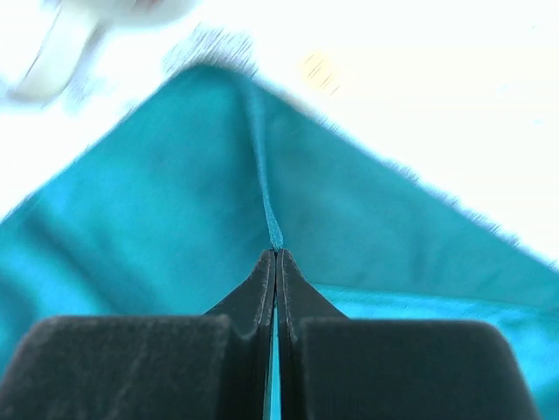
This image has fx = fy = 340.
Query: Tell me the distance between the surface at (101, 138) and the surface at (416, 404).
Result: 19.3 cm.
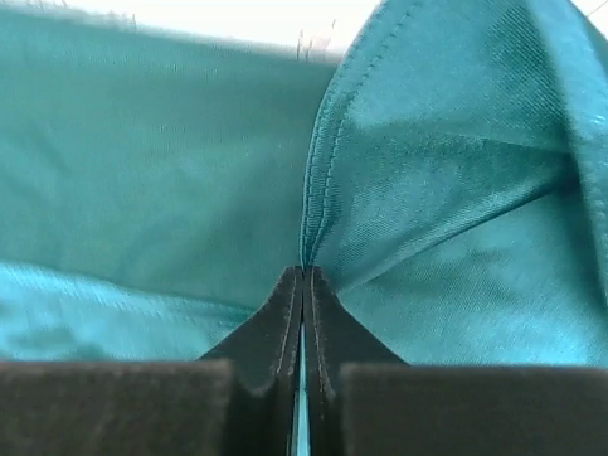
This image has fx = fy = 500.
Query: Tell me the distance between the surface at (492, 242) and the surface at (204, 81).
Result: 9.9 cm.
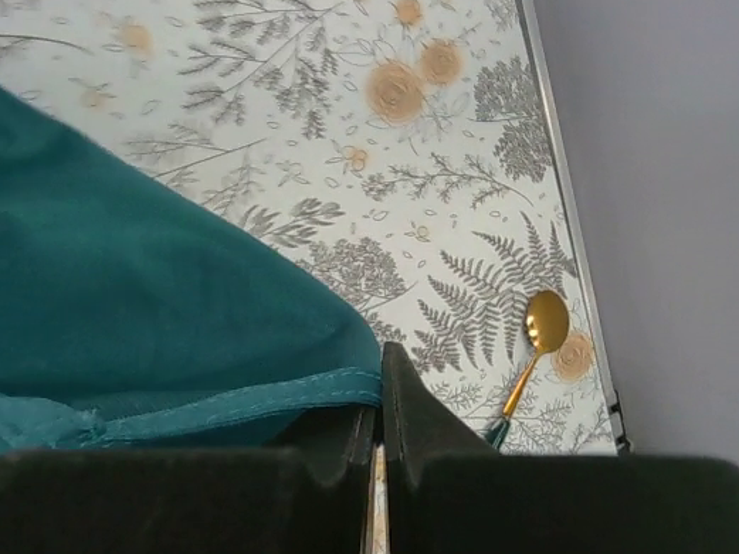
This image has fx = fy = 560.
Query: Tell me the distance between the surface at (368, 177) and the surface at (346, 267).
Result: 5.9 cm.
